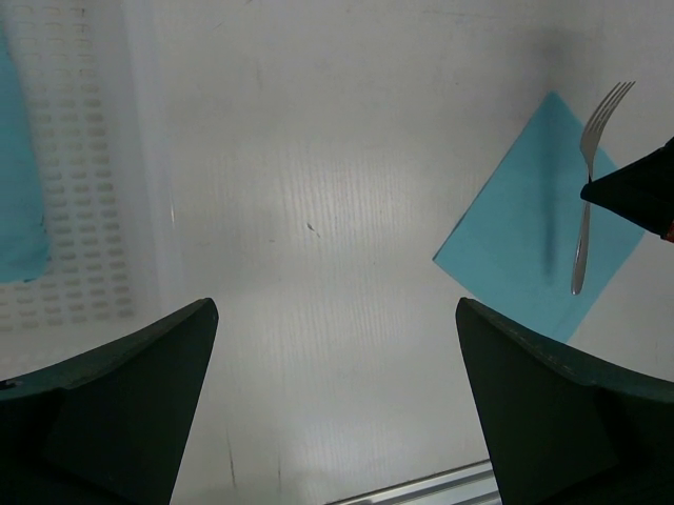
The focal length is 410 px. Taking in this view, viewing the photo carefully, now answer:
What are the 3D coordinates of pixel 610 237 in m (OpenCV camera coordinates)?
(0.296, -0.024, 0.446)

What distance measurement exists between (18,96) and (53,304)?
0.14 m

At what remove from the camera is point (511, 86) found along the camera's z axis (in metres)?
0.38

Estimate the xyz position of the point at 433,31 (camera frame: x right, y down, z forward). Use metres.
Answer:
(0.080, -0.193, 0.346)

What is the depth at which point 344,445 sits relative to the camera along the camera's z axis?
0.39 metres

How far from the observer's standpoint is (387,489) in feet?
1.37

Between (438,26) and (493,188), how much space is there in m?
0.15

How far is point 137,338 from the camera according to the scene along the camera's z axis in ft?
0.34

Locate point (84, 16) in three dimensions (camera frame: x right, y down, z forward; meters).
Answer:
(-0.170, -0.162, 0.272)

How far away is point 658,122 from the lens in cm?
43.8

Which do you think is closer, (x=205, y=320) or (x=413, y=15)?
(x=205, y=320)

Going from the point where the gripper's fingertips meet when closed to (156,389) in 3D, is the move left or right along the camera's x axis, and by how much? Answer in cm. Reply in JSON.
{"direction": "left", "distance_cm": 4.4}

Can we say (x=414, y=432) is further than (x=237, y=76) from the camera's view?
Yes

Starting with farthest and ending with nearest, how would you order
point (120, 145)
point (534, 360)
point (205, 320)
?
point (120, 145) → point (205, 320) → point (534, 360)

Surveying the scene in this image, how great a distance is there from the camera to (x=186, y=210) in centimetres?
31.4

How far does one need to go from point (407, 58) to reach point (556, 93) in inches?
6.31

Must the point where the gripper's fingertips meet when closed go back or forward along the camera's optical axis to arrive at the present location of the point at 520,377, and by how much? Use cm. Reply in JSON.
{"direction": "back", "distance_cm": 5.2}

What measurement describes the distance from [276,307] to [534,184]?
27.6 centimetres

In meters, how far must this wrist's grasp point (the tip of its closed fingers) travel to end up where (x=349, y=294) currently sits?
0.22

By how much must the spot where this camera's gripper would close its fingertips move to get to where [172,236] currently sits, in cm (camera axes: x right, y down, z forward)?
(-12.6, -3.5, 16.5)

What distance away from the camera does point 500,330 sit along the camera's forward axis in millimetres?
110

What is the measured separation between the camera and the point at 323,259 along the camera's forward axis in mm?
354

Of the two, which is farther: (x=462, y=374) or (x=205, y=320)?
(x=462, y=374)

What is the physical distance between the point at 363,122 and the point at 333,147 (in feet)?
0.11

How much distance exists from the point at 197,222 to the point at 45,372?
0.25 metres

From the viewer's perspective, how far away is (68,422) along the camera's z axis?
0.228 ft

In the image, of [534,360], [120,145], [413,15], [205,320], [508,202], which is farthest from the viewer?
[508,202]
